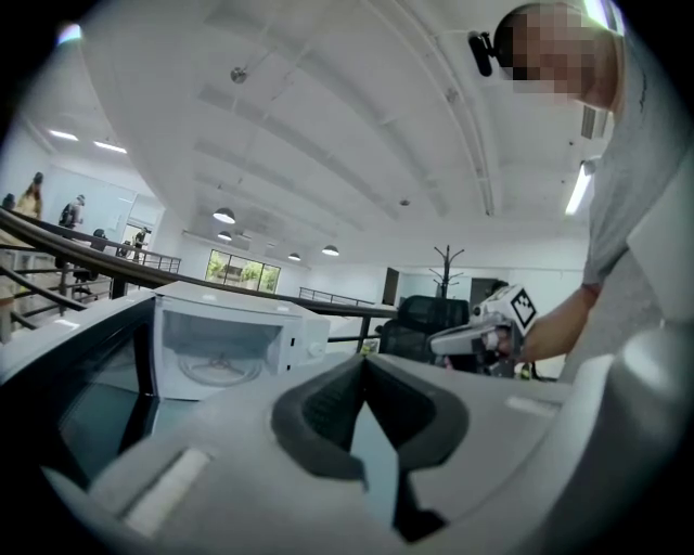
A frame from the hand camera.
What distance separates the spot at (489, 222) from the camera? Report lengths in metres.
roughly 3.27 m
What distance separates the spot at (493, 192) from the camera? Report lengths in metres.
roughly 2.51 m
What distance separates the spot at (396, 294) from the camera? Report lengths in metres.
roughly 5.57 m
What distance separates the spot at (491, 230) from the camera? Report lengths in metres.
roughly 3.23 m
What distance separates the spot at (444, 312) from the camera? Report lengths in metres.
roughly 0.74 m
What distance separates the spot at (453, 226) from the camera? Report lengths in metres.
roughly 3.91 m
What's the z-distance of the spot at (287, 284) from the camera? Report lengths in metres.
roughly 6.39 m
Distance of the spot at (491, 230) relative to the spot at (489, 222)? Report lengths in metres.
roughly 0.21 m
